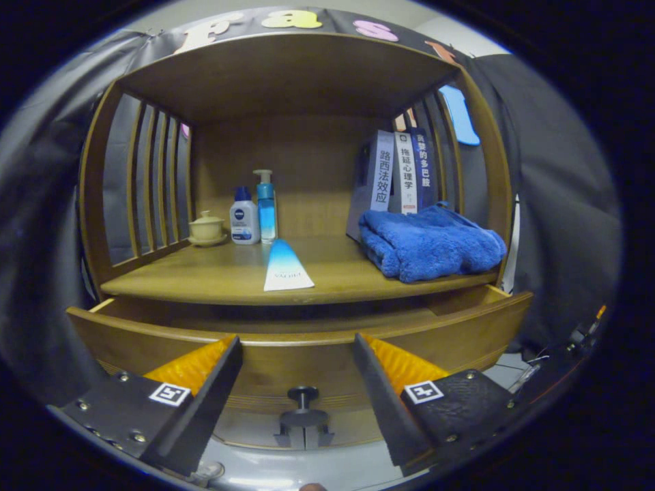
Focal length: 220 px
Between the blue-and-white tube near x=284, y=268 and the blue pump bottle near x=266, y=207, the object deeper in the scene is the blue pump bottle.
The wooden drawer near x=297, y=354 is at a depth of 14.1 cm.
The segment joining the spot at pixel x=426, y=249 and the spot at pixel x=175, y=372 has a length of 24.2 cm.
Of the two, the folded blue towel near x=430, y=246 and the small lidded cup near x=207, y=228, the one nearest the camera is the folded blue towel.
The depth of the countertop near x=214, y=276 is 25.3 cm.
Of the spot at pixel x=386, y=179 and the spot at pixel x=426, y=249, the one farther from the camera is the spot at pixel x=386, y=179.
